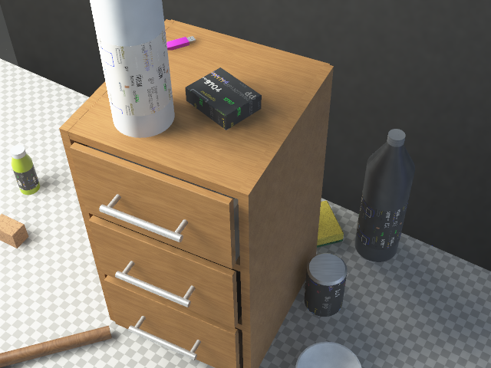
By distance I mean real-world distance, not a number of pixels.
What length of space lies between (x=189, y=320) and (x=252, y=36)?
2.819ft

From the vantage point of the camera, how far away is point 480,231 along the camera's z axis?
5.984 feet

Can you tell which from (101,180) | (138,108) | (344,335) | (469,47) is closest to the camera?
(138,108)

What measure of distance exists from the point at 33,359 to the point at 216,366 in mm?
341

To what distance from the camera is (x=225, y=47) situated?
1159 millimetres

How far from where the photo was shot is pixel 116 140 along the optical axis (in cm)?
101.2

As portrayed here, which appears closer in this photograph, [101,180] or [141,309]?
[101,180]

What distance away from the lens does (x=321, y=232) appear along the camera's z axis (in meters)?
1.495

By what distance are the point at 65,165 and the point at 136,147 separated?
0.724 m

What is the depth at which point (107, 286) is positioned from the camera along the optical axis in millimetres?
1271

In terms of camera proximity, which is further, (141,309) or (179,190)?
(141,309)

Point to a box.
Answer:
(223, 98)

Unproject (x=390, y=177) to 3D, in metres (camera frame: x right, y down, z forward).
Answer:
(0.259, -0.012, 1.302)

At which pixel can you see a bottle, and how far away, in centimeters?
(384, 199), 133.9 centimeters

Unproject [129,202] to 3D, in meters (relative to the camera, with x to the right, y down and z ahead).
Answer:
(-0.169, 0.026, 1.055)

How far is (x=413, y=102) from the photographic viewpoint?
1.677 metres

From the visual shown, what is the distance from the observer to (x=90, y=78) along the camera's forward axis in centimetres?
232.9

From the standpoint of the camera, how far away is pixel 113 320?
4.542 feet

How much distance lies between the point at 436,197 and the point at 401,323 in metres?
0.544
